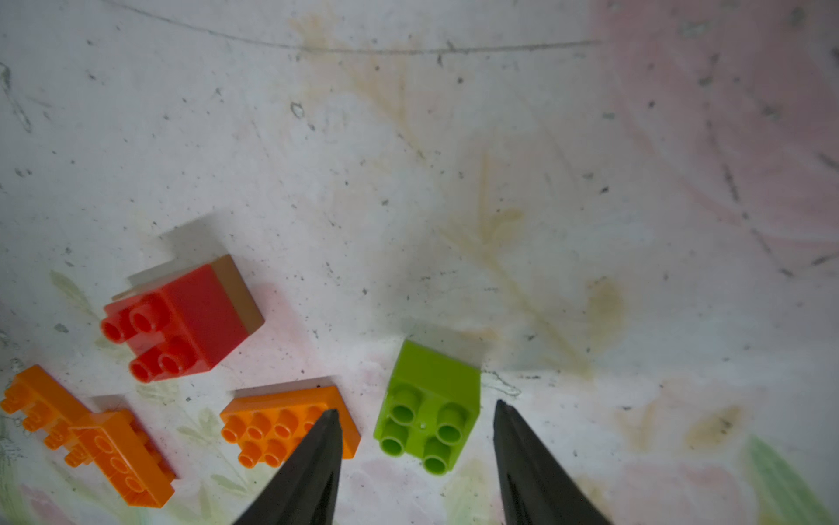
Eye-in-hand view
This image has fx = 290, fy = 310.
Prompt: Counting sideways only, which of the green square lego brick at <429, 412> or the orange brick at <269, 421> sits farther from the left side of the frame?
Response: the green square lego brick

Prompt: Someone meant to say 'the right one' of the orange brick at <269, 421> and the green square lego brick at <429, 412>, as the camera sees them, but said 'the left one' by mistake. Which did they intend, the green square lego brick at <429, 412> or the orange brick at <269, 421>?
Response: the green square lego brick

